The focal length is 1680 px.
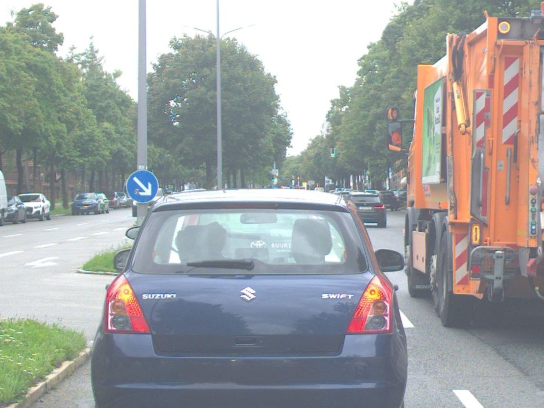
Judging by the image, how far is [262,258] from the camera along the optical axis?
358 inches

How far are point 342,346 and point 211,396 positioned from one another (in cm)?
72

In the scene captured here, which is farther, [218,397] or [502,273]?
[502,273]

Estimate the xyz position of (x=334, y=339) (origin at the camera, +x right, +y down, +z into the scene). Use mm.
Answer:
(323, 691, 8624)

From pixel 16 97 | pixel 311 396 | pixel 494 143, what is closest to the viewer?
pixel 311 396

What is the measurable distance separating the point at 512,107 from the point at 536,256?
1.41 metres

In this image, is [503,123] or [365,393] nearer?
[365,393]

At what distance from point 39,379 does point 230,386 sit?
3398 millimetres

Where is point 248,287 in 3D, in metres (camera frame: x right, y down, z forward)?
(-0.12, 0.43, 8.66)

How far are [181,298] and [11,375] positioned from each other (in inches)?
120

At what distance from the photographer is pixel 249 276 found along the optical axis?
343 inches

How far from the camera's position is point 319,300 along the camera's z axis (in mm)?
8651

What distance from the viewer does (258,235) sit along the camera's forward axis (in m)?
8.61

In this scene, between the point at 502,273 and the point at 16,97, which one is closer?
the point at 502,273

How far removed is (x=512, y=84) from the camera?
1564 cm

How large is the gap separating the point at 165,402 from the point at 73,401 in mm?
3461

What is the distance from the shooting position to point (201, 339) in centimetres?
863

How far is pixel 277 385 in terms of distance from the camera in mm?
8568

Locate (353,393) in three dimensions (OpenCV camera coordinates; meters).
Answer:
(0.42, 0.96, 8.57)

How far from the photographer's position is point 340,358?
28.4ft

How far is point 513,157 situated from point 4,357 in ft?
19.8

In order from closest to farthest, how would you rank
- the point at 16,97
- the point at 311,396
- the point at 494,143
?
the point at 311,396
the point at 494,143
the point at 16,97

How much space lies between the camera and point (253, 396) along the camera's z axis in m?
8.57
